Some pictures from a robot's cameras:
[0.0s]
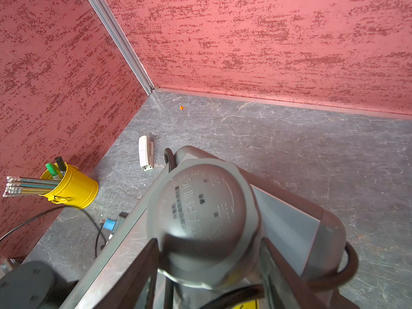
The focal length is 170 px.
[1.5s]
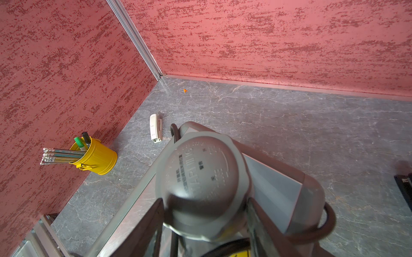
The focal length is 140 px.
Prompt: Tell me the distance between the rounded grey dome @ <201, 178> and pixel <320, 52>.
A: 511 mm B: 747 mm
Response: A

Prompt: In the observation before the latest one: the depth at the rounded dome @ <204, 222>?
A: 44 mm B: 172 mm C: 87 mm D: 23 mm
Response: C

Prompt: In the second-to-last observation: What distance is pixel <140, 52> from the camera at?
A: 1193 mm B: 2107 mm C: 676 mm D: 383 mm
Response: C

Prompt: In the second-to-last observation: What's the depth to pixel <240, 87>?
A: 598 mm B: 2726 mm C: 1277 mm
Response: A

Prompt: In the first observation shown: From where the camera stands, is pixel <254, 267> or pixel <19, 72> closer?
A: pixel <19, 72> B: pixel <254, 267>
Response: B

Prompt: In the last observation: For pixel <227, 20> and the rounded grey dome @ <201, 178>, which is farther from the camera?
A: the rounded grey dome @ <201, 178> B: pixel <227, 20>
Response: B

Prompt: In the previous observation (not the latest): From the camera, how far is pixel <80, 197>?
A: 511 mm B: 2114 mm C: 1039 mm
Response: A

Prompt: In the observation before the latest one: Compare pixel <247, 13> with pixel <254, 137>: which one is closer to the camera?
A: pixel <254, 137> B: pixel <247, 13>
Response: B

